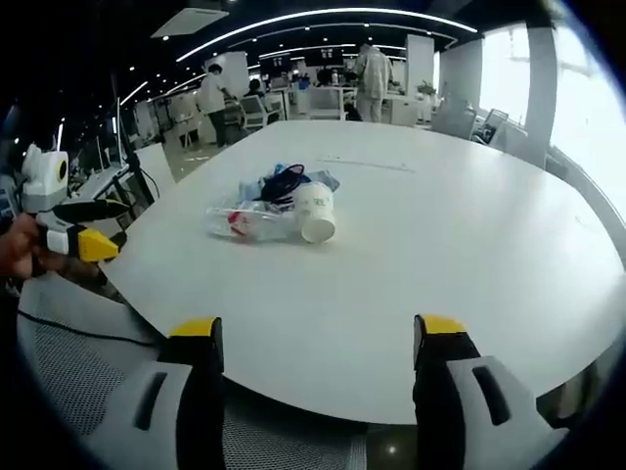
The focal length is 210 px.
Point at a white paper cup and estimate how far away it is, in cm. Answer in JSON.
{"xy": [314, 206], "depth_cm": 31.4}
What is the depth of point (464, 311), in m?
0.209
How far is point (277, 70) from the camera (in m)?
2.722
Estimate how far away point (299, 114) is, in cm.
357.9
